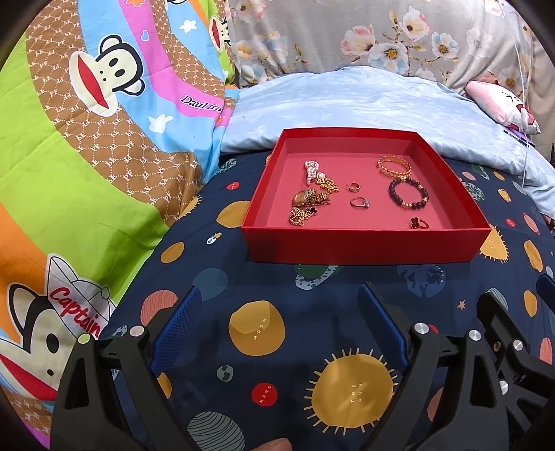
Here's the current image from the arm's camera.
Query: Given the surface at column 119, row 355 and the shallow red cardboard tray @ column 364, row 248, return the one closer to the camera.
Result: surface at column 119, row 355
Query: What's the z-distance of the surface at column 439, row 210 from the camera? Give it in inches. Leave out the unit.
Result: 8.5
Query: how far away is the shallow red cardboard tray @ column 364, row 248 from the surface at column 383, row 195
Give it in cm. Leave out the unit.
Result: 12.2
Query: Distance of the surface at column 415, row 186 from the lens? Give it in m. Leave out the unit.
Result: 0.254
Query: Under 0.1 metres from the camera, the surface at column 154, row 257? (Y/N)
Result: N.
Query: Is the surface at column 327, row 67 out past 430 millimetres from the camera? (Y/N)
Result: Y.
